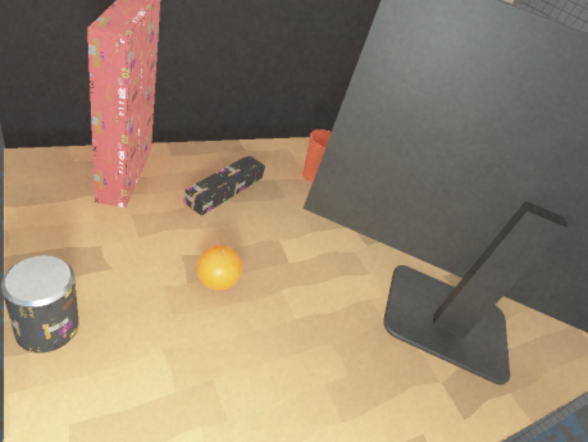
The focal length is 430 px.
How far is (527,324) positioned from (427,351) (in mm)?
250

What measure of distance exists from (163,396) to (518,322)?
2.117ft

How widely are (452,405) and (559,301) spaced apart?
0.748 feet

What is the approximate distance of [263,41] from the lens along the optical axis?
3.275 ft

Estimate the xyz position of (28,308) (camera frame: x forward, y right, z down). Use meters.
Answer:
(0.482, -0.296, 0.097)

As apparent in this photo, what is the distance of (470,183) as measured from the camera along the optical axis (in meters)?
0.598

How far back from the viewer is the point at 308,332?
680 millimetres

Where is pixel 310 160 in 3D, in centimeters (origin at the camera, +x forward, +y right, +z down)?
(92.7, 3.6, -13.2)

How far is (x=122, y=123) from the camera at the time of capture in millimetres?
645

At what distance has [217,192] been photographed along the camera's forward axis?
80.2 cm

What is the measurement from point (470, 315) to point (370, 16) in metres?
0.776

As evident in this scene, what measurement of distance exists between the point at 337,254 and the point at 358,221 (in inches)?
5.51

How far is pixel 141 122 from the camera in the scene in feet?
2.438

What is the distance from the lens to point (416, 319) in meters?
0.744

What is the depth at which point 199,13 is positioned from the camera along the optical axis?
889 millimetres

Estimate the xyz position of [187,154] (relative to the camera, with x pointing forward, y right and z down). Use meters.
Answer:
(0.919, -0.230, -0.145)

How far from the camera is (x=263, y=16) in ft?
3.124
